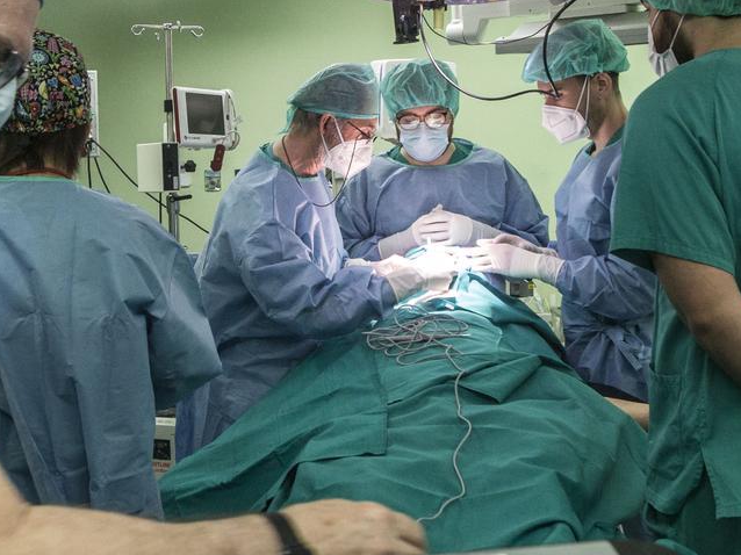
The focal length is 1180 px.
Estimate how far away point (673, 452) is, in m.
1.767
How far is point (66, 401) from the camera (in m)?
2.047
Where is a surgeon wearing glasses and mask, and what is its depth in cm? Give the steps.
Position in the image: (290, 252)
Endpoints: (185, 456), (360, 63)
Size in the image = sqrt((360 - 185)^2 + (456 - 63)^2) = 430 px
Physical size ≈ 102.2 cm
Depth = focal length * physical size / size in the image = 1180 * 102.2 / 430 = 280.5 cm
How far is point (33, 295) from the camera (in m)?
2.027
